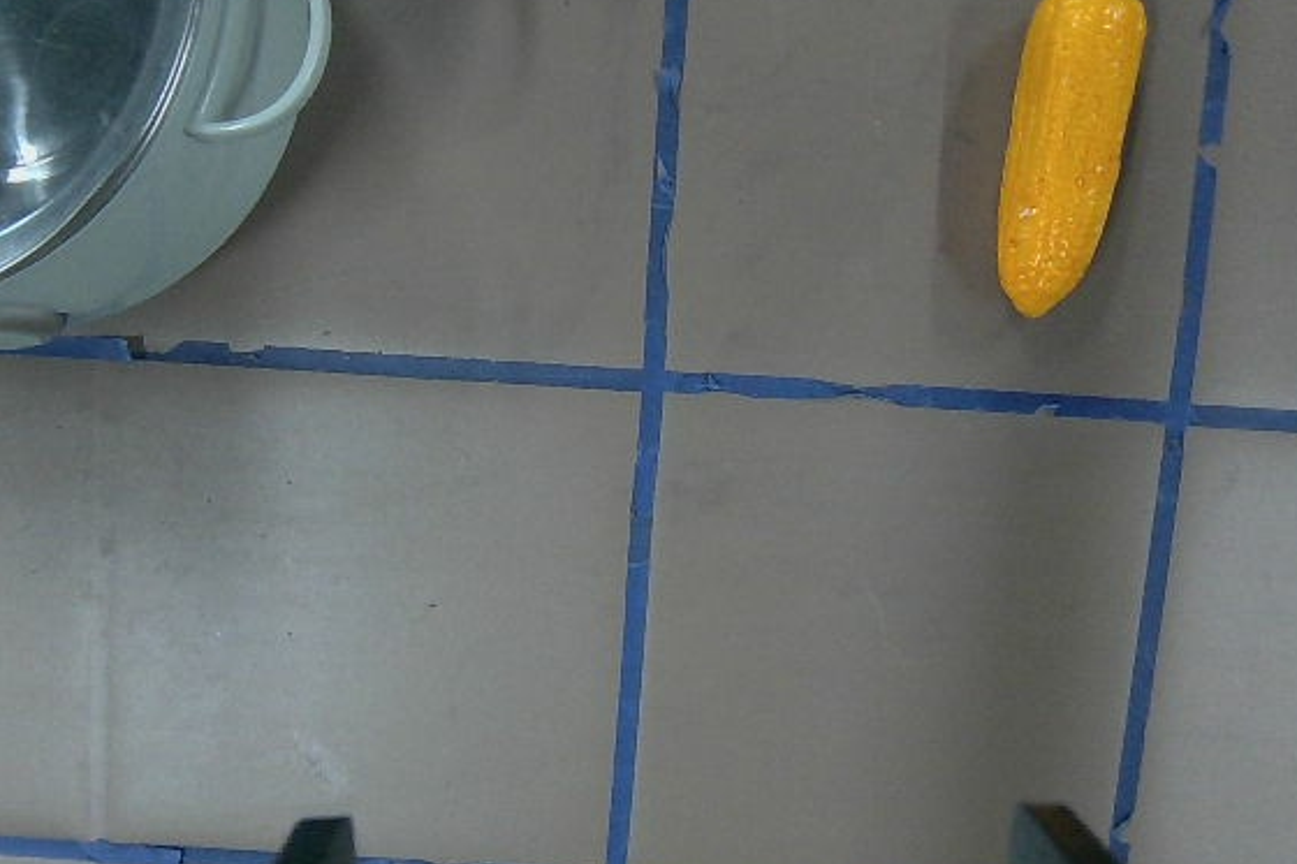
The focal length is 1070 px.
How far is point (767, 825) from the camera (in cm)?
50.4
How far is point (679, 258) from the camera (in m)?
0.47
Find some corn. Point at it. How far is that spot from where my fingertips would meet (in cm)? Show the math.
Where the fingertips would meet: pixel (677, 842), depth ≈ 16.0 cm
Corn: pixel (1087, 35), depth ≈ 42.4 cm
Forward = object depth - fingertip depth = 42.4 - 16.0 = 26.4 cm
Right of the fingertips ≈ 18.1 cm
Down from the fingertips ≈ -22.1 cm
Total distance = √(forward² + right² + down²) = √(26.4² + 18.1² + (-22.1)²) = 38.9 cm
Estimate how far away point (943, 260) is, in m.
0.47
